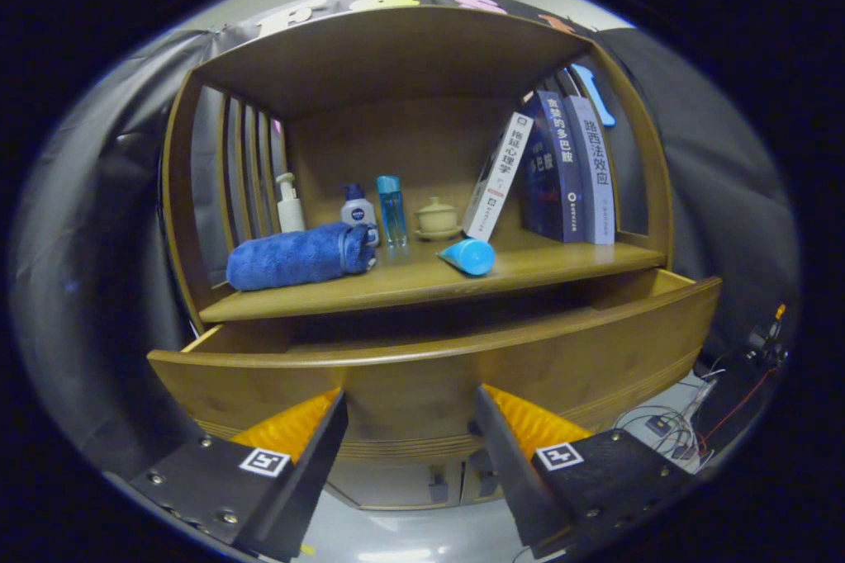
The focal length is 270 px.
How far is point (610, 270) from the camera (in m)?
0.214
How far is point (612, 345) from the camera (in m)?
0.137
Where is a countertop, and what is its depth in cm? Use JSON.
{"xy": [579, 267], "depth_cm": 21.7}
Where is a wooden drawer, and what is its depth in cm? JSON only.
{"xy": [439, 370], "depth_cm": 13.7}
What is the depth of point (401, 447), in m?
0.153
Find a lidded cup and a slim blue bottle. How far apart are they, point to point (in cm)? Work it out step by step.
Lidded cup: at (437, 219), depth ≈ 43.7 cm
Slim blue bottle: at (391, 210), depth ≈ 45.2 cm
Gap in the image plane ≈ 8.3 cm
Depth gap = 45.2 − 43.7 = 1.5 cm
Total distance = √(gap in the image plane² + depth gap²) = √(8.3² + 1.5²) = 8.4 cm
